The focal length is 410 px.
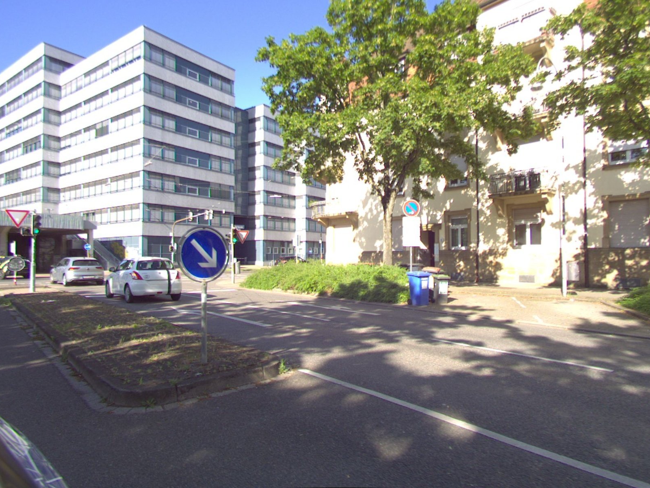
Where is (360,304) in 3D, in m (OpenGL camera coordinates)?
(1.26, -2.04, -14.00)

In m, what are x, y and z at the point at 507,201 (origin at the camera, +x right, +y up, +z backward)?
(9.05, 2.02, -19.69)

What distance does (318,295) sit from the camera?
53.1ft

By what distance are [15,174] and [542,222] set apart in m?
77.6

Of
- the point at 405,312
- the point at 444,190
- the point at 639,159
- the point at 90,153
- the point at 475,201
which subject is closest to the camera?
the point at 405,312

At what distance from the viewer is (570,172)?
17525 mm

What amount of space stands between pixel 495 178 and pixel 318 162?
863cm

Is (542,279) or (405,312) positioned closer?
(405,312)

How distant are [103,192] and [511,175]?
51821 millimetres

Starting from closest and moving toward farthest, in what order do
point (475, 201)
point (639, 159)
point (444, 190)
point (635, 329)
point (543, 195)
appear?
point (635, 329)
point (639, 159)
point (543, 195)
point (475, 201)
point (444, 190)

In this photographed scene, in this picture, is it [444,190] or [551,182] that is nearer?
[551,182]

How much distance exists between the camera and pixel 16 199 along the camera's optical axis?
66334 millimetres

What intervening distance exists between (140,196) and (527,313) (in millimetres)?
47152

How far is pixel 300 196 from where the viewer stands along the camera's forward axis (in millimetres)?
67934

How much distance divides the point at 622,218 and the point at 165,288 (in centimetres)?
1797

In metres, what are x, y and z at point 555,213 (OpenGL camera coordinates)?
(10.47, 1.34, -17.98)

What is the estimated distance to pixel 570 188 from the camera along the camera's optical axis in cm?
1750

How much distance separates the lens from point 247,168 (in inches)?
2550

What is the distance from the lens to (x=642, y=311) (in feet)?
33.9

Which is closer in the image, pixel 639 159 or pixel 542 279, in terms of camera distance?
pixel 639 159

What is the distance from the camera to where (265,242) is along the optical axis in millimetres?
63565

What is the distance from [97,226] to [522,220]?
1830 inches

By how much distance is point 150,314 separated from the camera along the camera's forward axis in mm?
10830
